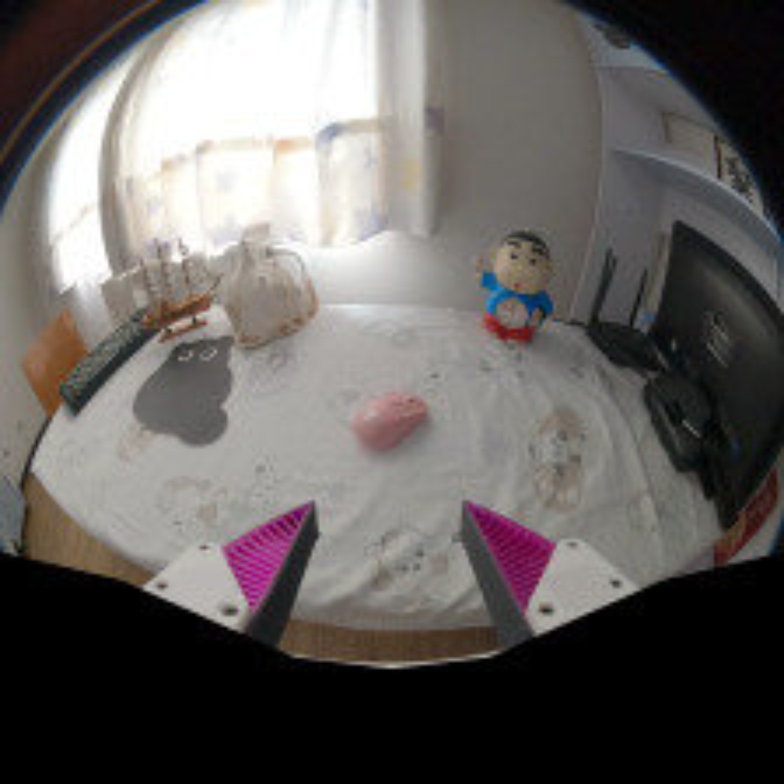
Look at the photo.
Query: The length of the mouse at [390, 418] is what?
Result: 9.2 centimeters.
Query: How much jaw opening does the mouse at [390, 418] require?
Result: 6.0 centimeters.
